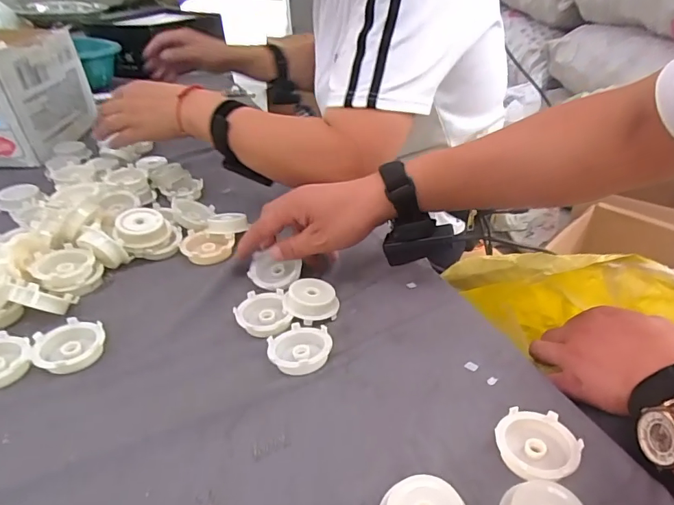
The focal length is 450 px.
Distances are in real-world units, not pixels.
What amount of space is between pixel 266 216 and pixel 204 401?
0.626 ft

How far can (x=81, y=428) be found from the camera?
349mm

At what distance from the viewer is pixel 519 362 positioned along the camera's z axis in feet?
1.237

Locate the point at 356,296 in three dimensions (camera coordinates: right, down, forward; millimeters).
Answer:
(22, 46, 458)

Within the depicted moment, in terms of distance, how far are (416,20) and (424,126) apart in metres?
0.148

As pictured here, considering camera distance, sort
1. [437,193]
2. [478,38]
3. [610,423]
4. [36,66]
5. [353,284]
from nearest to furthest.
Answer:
1. [610,423]
2. [437,193]
3. [353,284]
4. [478,38]
5. [36,66]

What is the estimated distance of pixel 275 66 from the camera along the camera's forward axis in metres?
0.916

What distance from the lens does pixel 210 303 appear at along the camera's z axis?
1.537ft

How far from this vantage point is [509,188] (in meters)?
0.418

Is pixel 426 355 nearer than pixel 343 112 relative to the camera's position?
Yes

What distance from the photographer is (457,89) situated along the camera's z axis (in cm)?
60.3

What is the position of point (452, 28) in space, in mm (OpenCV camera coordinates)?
(136, -256, 535)

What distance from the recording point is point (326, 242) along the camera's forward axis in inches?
17.12

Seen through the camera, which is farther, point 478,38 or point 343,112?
point 478,38

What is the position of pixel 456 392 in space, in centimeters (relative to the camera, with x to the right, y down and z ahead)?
(10.1, 11.8, 35.7)

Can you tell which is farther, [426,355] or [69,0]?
[69,0]

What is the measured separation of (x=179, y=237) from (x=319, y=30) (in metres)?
0.398

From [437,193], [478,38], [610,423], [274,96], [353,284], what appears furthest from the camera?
[274,96]

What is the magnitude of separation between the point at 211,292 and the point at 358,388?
199 mm

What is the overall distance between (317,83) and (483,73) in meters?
0.266

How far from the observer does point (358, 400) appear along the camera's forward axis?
35.5 cm

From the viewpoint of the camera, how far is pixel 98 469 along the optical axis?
32.0 cm

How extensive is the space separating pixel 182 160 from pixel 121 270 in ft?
0.992
